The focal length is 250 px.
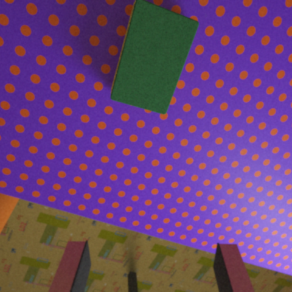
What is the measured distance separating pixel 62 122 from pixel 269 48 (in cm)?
23.2

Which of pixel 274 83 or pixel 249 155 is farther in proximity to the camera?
pixel 249 155

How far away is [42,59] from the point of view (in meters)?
0.238

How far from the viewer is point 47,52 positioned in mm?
236

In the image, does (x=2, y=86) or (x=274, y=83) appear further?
(x=274, y=83)

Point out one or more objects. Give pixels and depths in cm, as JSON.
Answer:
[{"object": "sponge", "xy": [152, 57], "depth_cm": 21.7}]

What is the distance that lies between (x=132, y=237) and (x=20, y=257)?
28.74 inches

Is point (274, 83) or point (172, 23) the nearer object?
point (172, 23)

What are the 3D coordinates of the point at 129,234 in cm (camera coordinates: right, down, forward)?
(-10.5, 57.7, 161.5)

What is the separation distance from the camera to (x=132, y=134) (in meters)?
0.282

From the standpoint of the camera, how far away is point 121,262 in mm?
1724

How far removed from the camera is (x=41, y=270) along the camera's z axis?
167.6cm

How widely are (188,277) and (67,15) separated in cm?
203.6

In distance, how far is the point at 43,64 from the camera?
0.787 feet

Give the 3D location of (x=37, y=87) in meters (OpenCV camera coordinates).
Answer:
(-0.108, -0.058, 0.249)

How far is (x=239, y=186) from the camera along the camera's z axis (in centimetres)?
33.2

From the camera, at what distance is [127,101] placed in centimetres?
23.2

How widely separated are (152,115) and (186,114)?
38 mm
